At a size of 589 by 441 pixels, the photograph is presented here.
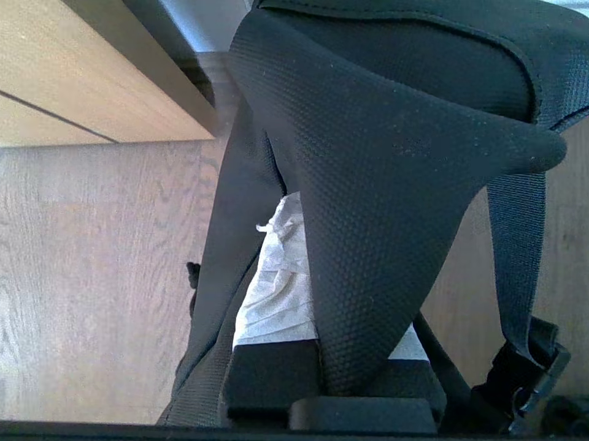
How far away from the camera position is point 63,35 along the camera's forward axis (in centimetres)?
26.7

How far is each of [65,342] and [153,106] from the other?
0.419 meters

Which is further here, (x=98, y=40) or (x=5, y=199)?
(x=5, y=199)

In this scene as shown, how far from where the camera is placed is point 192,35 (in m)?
0.480

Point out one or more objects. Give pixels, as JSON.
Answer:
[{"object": "plastic buckle", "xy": [532, 373]}]

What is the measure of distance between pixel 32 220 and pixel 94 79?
1.229 feet

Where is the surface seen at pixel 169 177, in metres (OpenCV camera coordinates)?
(-0.190, -0.065, 0.598)

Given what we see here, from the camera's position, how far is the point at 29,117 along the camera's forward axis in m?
0.439

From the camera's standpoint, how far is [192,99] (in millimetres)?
468

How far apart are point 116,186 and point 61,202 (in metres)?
0.094

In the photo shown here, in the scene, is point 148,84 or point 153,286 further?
point 153,286

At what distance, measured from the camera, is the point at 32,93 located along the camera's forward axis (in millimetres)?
366

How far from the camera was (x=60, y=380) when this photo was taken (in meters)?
0.605

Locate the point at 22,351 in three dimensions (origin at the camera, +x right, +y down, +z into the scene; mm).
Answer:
(-432, 209, 608)

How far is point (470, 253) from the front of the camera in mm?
592

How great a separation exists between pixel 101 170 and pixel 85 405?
0.368 metres

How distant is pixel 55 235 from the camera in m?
0.604
